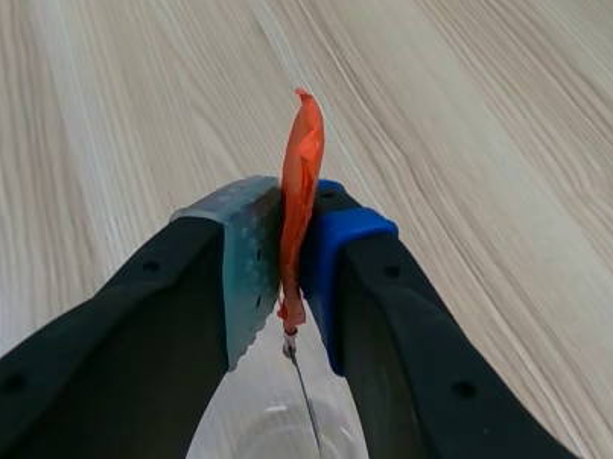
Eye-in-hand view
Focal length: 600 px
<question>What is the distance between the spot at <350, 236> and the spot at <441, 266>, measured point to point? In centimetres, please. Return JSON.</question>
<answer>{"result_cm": 22.7}</answer>
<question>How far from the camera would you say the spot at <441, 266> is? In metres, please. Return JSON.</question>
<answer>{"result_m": 0.319}</answer>
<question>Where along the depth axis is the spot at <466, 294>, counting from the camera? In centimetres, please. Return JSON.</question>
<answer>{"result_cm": 31.2}</answer>
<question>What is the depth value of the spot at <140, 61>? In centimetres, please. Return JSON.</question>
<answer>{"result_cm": 40.0}</answer>
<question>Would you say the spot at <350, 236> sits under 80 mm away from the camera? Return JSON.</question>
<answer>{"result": false}</answer>
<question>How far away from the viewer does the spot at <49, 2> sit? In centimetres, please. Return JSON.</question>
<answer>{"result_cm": 43.1}</answer>
